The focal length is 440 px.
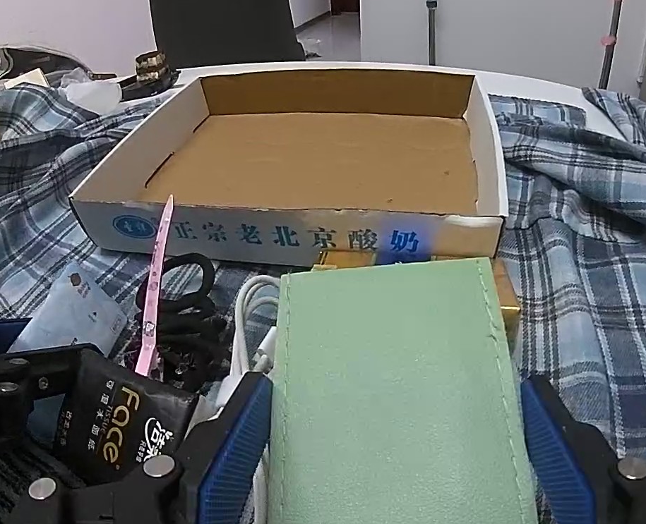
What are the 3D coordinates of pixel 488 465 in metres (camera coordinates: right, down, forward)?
(0.040, 0.052, 0.095)

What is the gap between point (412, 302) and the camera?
0.130m

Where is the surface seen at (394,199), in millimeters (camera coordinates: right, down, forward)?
(43, -38, 258)

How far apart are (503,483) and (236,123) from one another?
0.340 m

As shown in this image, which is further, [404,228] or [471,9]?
[471,9]

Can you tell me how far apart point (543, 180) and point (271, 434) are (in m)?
0.235

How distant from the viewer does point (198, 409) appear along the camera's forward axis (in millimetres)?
138

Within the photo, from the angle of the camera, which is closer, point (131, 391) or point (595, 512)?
point (595, 512)

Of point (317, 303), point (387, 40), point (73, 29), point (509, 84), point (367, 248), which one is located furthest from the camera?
point (73, 29)

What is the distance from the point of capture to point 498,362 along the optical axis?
0.367ft

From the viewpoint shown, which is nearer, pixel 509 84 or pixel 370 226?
pixel 370 226

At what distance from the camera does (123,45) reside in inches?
72.19

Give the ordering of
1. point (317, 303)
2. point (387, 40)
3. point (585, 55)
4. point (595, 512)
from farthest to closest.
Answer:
point (387, 40) > point (585, 55) > point (317, 303) > point (595, 512)

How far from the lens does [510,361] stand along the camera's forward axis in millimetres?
111

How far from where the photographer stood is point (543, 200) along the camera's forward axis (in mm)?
235

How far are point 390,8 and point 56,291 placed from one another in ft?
4.579

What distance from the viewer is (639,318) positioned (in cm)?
17.3

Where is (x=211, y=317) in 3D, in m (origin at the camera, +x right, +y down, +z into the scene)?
(-0.049, 0.024, 0.185)

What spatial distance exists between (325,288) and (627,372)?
0.460ft

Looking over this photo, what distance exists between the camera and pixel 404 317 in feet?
0.419

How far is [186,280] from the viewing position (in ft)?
0.741

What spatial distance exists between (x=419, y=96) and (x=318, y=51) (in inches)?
117.34

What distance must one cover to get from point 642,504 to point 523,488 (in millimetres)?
39
